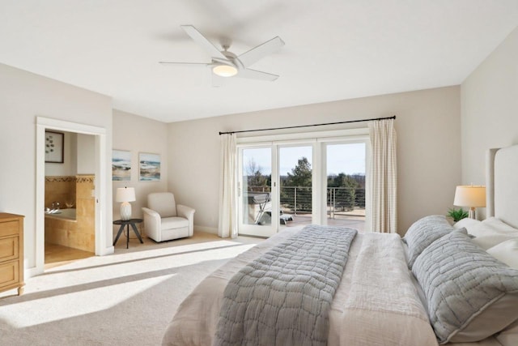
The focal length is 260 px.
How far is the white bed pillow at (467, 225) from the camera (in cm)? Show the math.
Opposite edges: (453, 226), (480, 222)
Real size ≈ 25.4 cm
Size in pixels = √((480 - 453)² + (226 - 222)²) = 27 px
Distance = focal length × real size / size in pixels = 260 × 25.4 / 27 = 244.6 cm
